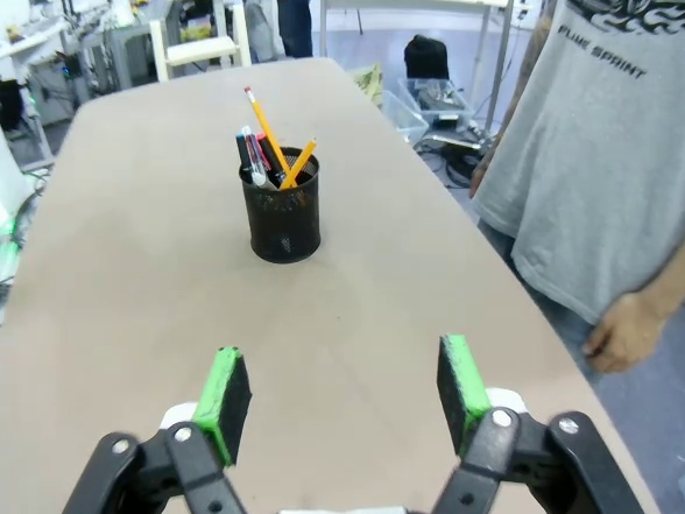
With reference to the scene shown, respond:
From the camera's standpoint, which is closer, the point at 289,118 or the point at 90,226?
the point at 90,226

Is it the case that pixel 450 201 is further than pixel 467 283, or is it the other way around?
pixel 450 201

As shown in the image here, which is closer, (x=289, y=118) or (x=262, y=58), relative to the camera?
(x=289, y=118)

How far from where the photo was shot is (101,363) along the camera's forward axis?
35.3 centimetres

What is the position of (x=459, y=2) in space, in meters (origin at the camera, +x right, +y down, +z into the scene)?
(0.564, -1.216, 1.720)

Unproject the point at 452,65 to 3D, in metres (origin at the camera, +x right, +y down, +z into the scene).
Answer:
(0.929, -1.608, 3.233)

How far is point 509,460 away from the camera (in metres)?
0.083

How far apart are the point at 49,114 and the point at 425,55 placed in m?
2.757

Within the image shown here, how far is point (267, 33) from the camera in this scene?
2.911 m

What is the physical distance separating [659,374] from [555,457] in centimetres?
181.4

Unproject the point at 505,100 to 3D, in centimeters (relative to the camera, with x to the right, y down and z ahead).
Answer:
(130.1, -125.0, 306.0)

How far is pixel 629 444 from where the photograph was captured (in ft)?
3.762

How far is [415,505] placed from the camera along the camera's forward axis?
27.6 centimetres

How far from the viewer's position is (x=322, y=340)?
0.383 metres

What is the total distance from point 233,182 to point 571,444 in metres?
0.535

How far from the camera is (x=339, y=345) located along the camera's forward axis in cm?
38.0

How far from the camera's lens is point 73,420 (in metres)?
0.307

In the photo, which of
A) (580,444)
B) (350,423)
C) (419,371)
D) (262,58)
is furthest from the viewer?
(262,58)

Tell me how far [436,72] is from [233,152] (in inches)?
98.25

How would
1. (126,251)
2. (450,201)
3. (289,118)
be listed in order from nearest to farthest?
(126,251)
(450,201)
(289,118)

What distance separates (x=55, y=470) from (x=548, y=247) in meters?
0.637

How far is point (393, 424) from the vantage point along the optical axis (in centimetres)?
32.4

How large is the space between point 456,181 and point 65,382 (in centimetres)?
203.4
